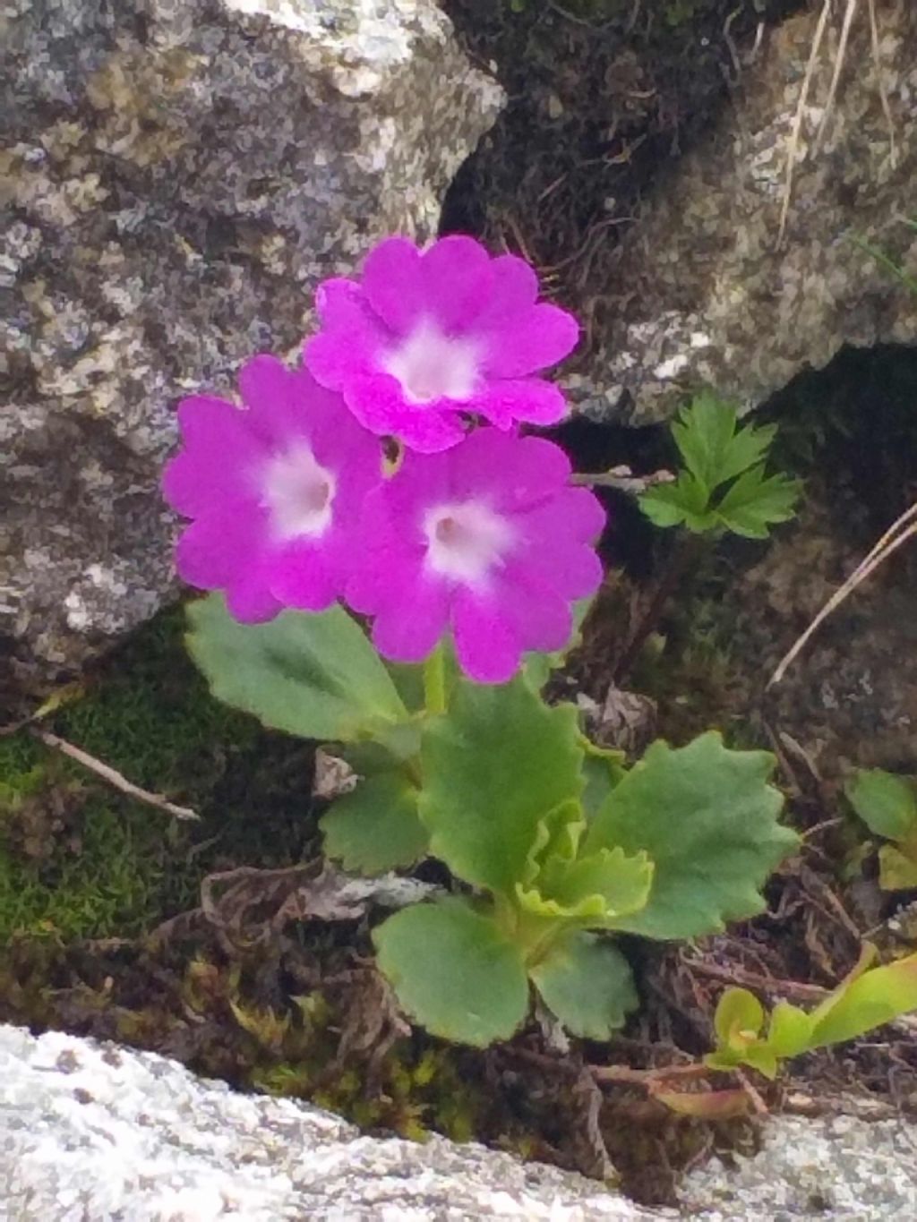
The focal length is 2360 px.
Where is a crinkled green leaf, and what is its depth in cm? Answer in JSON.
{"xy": [497, 779], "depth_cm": 22.1}
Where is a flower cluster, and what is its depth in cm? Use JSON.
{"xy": [441, 489], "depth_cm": 19.8}
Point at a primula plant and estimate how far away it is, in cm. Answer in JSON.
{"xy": [451, 646], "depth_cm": 23.2}
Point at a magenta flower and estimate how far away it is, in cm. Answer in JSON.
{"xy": [441, 341], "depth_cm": 20.0}
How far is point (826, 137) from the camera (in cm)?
24.8
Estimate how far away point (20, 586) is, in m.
0.238
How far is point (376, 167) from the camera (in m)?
0.233
